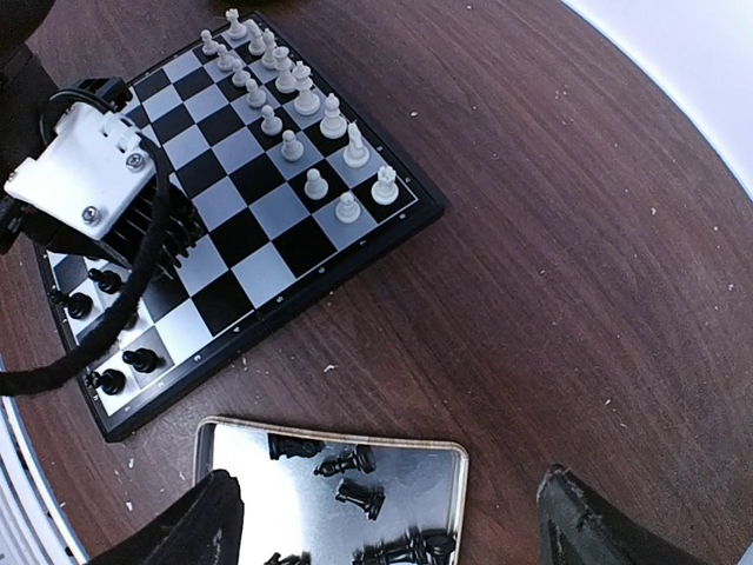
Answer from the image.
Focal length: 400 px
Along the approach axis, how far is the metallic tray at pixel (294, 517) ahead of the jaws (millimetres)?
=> 76 mm
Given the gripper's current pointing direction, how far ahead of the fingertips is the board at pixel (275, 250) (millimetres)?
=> 173 mm
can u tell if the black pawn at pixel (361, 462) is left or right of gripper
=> left
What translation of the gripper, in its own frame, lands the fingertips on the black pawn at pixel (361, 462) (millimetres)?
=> left: 14 mm, down: 95 mm, forward: 91 mm
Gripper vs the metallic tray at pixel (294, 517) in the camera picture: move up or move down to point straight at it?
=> down
